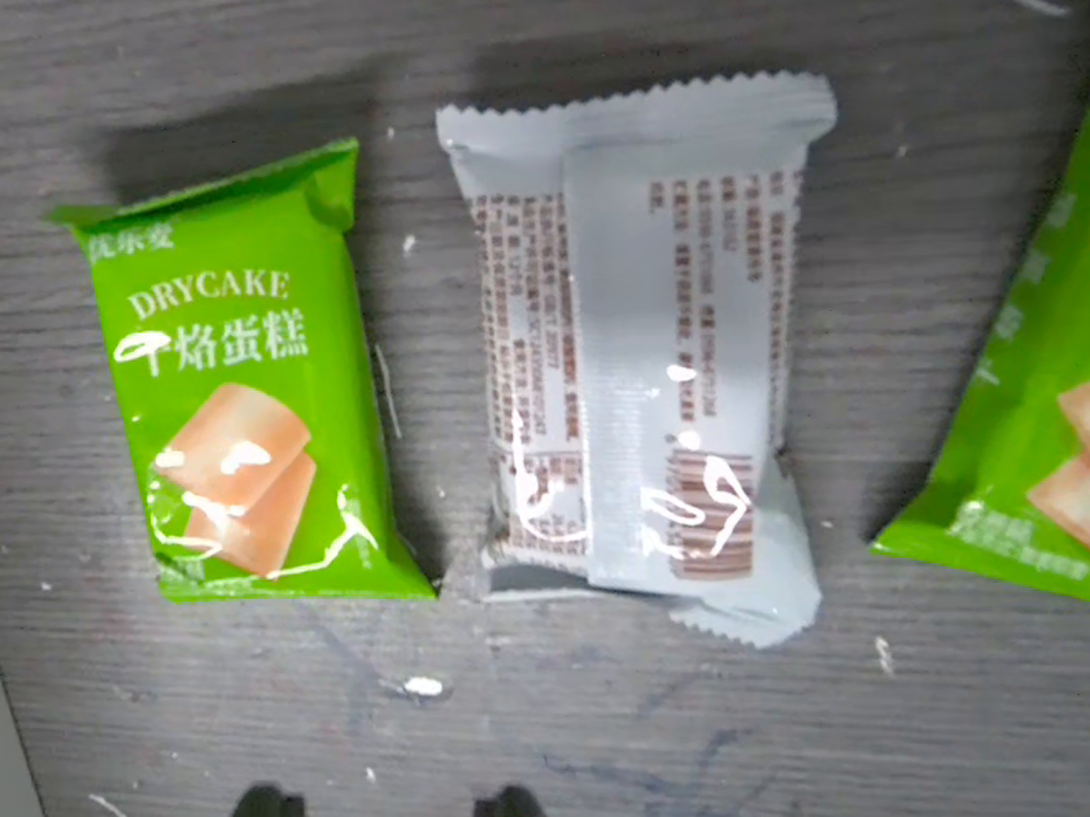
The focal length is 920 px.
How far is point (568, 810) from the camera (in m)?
0.178
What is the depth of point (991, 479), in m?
0.133
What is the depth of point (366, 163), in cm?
15.4
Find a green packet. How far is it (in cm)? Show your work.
Position in the image: (257, 387)
Opposite edges: (206, 184), (277, 596)
Span in the image = √((277 - 206)² + (596 - 184)²) = 418 px
Physical span ≈ 6.8 cm
Depth = focal length × physical span / span in the image = 920 × 6.8 / 418 = 15.0 cm
